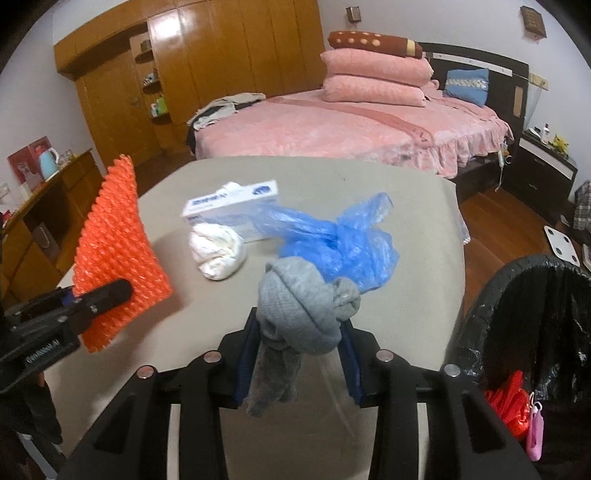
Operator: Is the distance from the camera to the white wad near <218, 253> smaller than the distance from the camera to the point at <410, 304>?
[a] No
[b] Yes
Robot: a
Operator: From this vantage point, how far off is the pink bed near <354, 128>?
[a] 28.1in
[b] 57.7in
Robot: a
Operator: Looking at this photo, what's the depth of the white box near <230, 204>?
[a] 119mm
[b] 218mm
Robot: b
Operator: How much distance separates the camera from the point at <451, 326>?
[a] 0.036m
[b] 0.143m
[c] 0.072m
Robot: b
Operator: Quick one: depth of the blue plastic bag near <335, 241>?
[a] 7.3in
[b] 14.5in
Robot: a
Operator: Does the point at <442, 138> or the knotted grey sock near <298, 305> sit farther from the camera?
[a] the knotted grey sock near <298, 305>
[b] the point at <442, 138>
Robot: b
